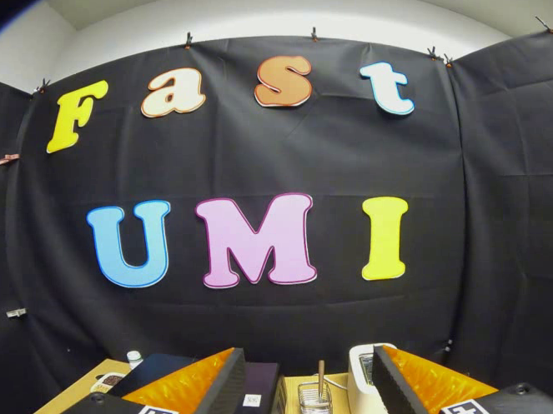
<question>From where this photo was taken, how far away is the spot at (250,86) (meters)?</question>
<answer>about 0.799m</answer>
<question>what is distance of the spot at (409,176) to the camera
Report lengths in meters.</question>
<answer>about 0.811m</answer>
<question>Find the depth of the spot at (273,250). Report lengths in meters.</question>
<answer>about 0.768m</answer>
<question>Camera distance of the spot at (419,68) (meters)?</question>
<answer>about 0.835m</answer>
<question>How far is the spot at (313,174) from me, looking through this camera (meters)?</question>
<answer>about 0.796m</answer>
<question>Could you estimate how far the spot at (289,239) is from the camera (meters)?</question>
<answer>about 0.770m</answer>
